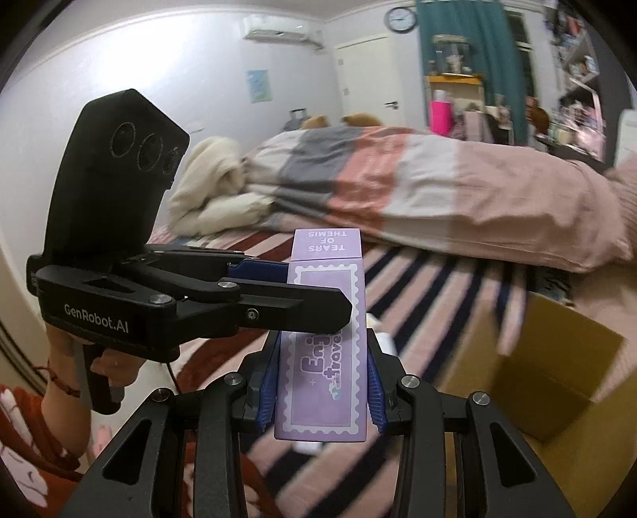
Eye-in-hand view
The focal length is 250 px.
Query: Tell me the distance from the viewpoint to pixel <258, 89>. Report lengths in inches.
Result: 80.4in
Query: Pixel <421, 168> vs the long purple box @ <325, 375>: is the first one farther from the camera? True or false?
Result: true
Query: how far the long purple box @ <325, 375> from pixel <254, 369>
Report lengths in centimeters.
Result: 2.7cm
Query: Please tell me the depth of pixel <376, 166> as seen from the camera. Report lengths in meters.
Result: 0.587m
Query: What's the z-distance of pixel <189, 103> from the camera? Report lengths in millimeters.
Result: 1638mm
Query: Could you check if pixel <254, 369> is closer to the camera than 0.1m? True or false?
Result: true
